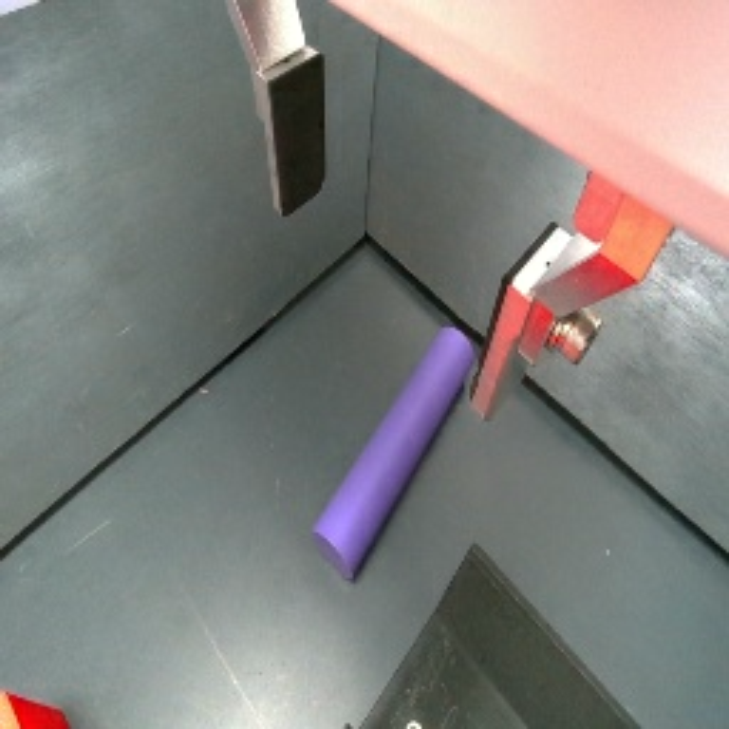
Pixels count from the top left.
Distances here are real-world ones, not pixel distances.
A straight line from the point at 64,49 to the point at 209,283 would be 14.1 centimetres long.
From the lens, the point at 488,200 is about 35.2 centimetres away.
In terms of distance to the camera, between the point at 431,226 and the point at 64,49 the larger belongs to the point at 431,226.
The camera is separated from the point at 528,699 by 23.3 centimetres.
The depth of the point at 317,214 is 38.2 centimetres.
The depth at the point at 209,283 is 33.7 centimetres.
